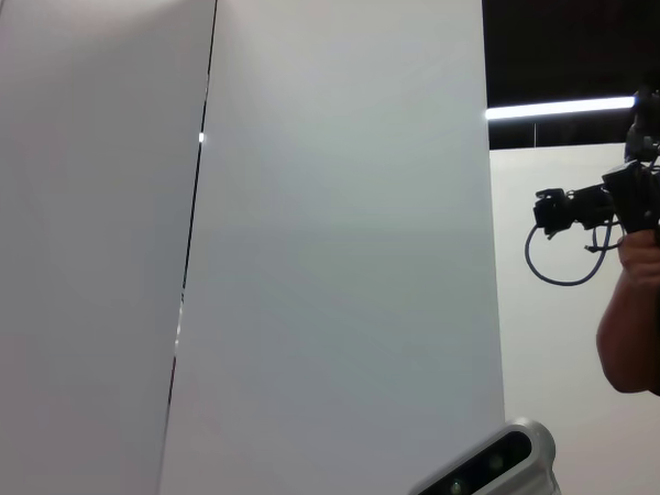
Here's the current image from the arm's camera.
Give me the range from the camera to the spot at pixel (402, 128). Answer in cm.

90.2 cm.

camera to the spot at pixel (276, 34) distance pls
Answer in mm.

1008 mm.

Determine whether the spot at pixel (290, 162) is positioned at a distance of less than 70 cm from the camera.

No.

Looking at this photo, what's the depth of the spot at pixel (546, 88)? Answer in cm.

345.3 cm.

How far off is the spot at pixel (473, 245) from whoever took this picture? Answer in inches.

32.3 in.

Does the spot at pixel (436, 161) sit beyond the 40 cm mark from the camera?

Yes.

